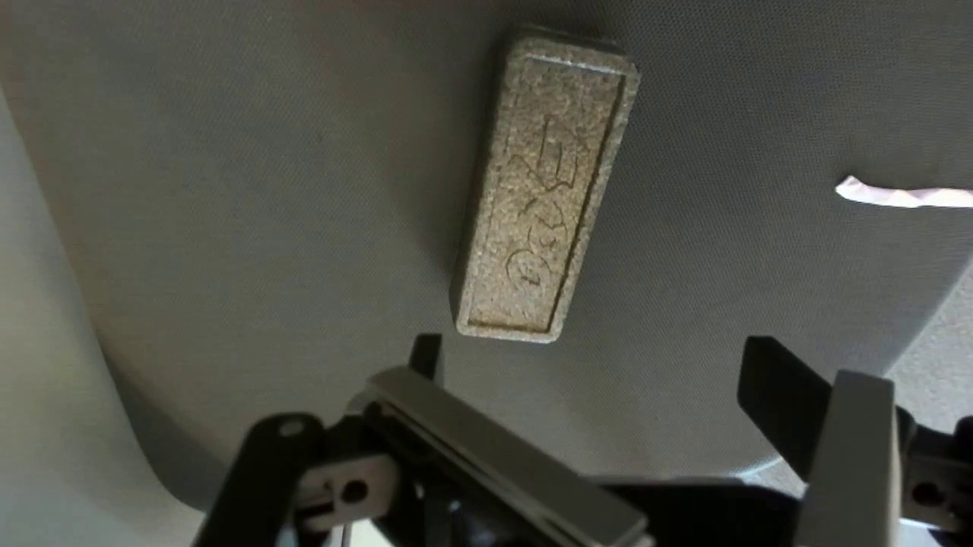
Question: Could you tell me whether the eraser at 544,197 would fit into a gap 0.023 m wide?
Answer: No.

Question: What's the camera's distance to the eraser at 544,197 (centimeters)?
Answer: About 22 cm.

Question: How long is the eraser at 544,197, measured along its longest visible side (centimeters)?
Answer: About 13 cm.

